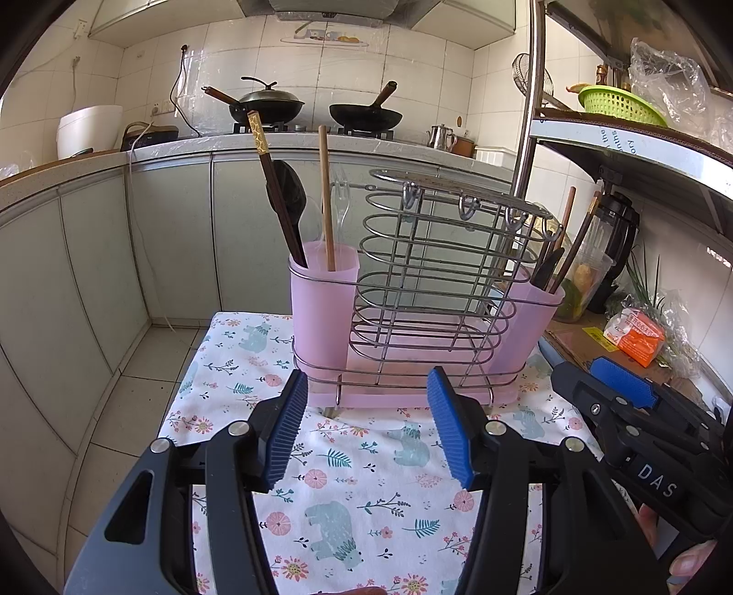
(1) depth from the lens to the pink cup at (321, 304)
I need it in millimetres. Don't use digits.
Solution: two hundred thirty-four millimetres
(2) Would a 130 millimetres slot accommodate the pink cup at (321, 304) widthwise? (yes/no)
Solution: yes
